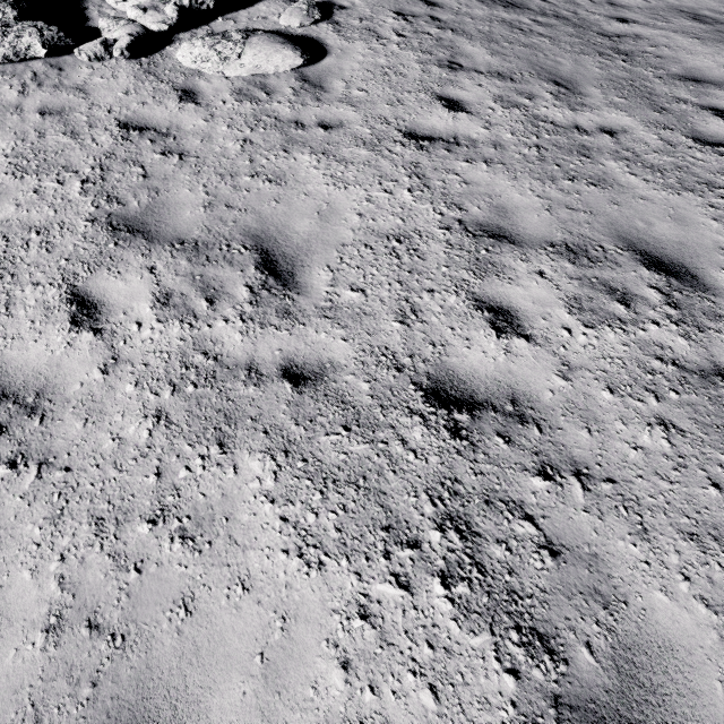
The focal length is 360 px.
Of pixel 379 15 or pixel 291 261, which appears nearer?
pixel 291 261

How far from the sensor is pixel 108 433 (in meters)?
2.99

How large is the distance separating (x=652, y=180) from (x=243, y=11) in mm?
8025

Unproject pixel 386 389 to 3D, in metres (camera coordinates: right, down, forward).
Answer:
(0.21, 0.24, 3.14)

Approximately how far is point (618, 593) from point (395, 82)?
283 inches

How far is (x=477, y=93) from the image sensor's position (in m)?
5.80

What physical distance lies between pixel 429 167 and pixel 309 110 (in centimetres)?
227

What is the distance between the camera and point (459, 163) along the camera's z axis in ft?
16.0

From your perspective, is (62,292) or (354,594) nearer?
(354,594)

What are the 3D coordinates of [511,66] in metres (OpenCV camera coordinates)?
(2.58, -5.09, 6.23)

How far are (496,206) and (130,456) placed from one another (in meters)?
4.58

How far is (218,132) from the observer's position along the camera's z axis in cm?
525

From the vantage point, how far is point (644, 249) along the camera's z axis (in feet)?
12.9

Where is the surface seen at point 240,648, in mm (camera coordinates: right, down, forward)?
(-736, 1736, 2191)

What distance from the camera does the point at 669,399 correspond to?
9.88 ft

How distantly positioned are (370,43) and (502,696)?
354 inches

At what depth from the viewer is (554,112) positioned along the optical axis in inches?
218

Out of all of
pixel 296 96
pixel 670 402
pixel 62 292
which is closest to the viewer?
pixel 670 402

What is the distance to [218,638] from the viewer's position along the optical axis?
2227mm

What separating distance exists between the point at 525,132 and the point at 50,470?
684 cm

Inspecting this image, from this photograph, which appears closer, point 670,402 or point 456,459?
point 456,459

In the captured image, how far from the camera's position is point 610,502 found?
2.56m

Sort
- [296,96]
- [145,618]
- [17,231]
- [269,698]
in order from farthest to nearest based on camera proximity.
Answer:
[296,96] > [17,231] > [145,618] > [269,698]
